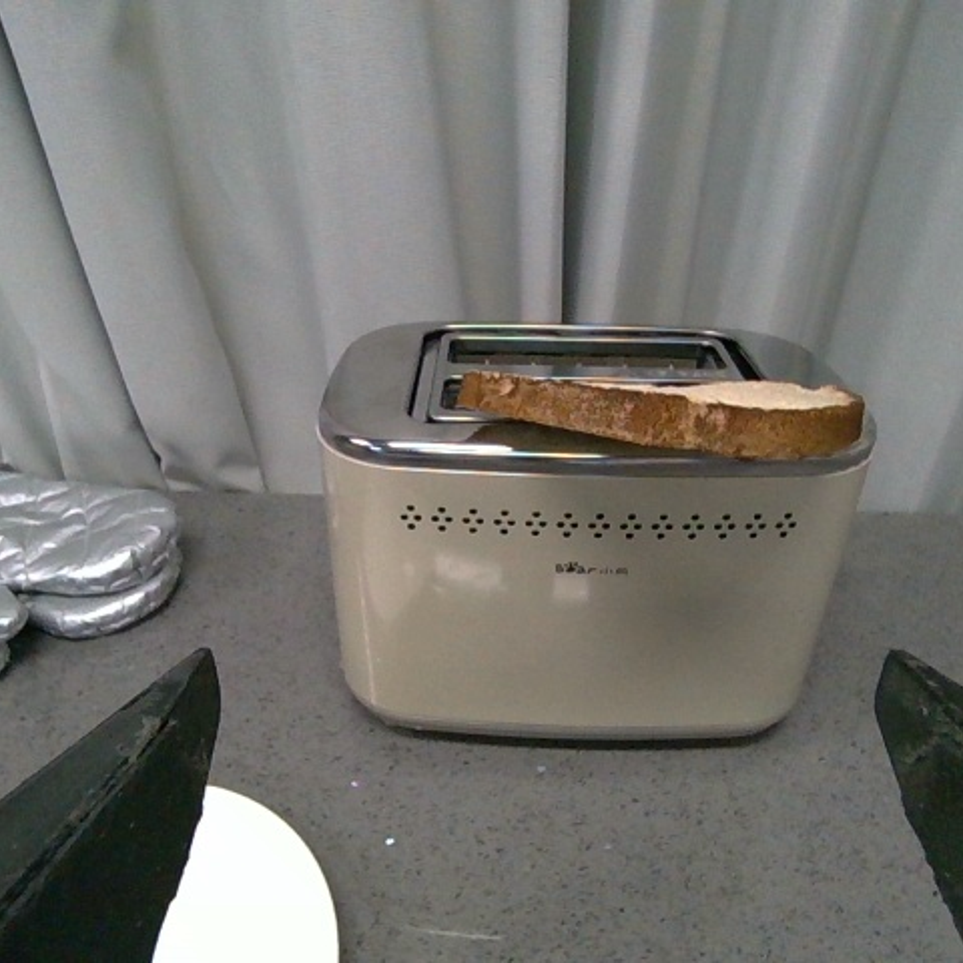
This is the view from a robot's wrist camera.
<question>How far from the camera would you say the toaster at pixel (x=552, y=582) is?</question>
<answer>approx. 354 mm</answer>
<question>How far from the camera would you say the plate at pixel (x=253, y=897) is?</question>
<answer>approx. 342 mm</answer>
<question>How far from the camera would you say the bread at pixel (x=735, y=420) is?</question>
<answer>approx. 252 mm</answer>
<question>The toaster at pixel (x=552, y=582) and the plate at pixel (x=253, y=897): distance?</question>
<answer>approx. 188 mm</answer>
